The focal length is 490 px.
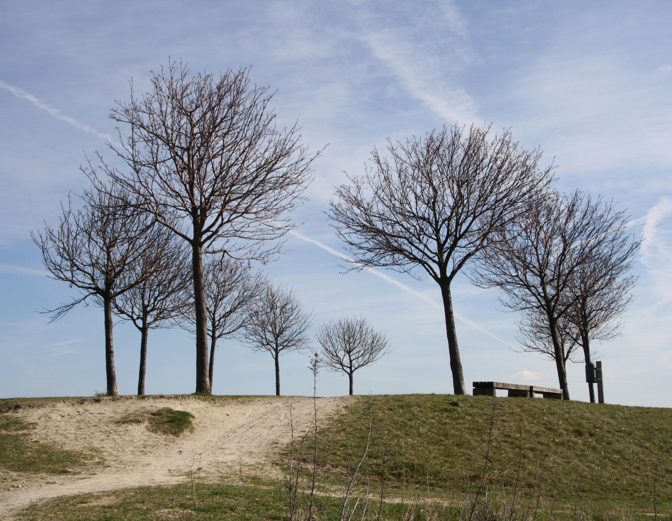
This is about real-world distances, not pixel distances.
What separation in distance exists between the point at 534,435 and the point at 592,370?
9209mm

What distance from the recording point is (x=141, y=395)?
1325 cm

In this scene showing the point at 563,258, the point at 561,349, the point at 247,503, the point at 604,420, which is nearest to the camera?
the point at 247,503

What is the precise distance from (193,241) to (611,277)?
17.5 meters

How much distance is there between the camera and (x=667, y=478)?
33.9 feet

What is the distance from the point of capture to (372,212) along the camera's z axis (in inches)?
683

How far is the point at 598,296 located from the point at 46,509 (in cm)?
2275

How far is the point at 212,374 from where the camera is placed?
23062 mm

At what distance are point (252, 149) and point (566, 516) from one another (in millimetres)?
12544

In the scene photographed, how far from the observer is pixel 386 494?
764 centimetres

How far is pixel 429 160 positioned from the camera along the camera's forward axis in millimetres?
16953

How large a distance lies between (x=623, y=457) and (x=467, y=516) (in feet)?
23.9

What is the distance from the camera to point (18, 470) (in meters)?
8.70

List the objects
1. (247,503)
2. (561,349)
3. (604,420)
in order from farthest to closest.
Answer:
(561,349) → (604,420) → (247,503)

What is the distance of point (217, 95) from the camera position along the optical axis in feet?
50.6

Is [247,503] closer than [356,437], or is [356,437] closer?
[247,503]

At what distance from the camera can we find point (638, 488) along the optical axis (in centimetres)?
959

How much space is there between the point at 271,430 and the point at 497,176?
1095 centimetres

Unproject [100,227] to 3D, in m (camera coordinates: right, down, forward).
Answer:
(-8.53, -1.18, 17.55)

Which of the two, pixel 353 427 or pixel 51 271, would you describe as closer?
pixel 353 427

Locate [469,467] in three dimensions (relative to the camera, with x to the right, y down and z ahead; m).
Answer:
(2.59, 4.02, 9.44)

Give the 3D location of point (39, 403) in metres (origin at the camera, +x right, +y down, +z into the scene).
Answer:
(-7.40, 3.56, 12.13)

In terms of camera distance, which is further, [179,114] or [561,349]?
[561,349]
